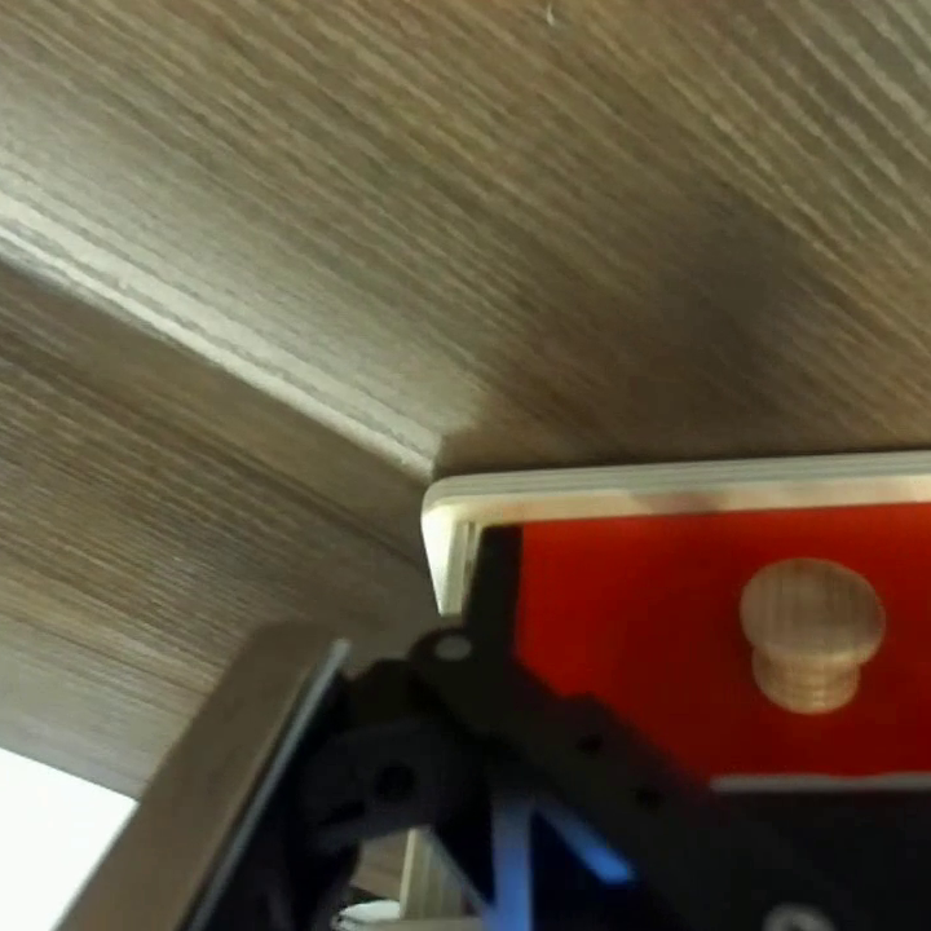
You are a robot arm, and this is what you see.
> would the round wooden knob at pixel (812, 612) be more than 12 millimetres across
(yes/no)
yes
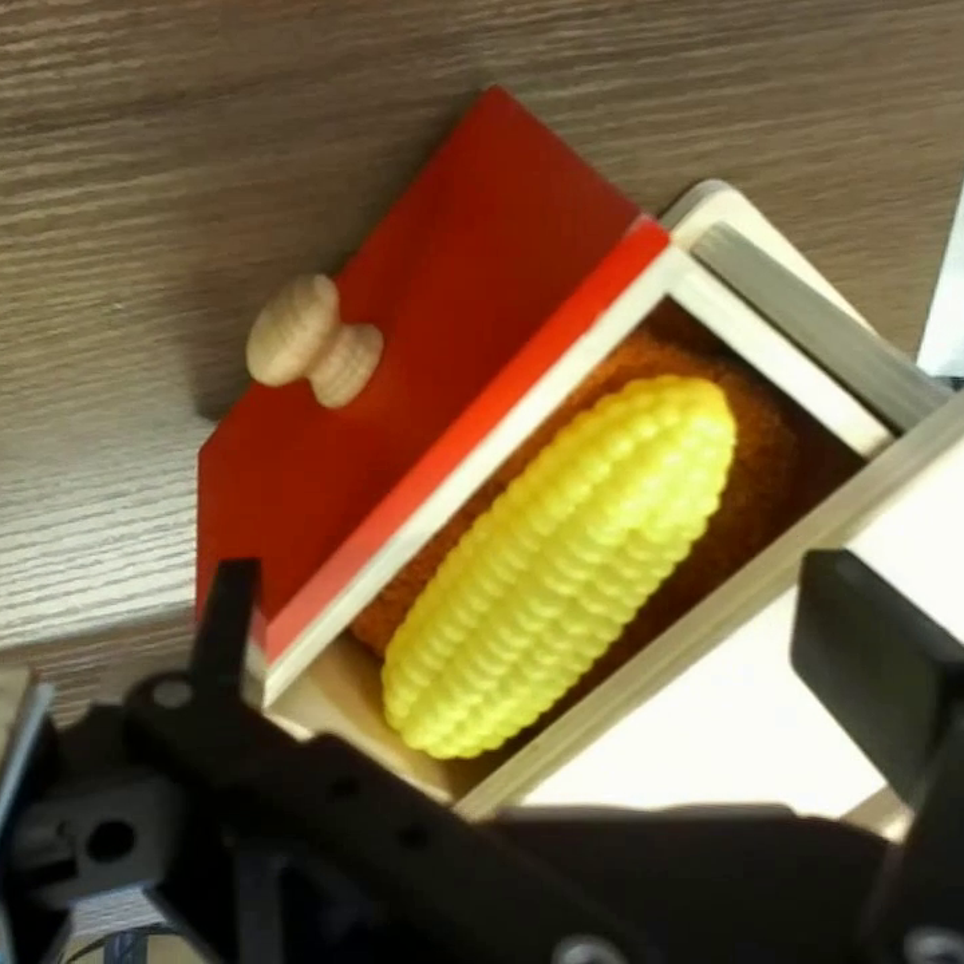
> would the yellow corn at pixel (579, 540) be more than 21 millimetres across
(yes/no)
yes
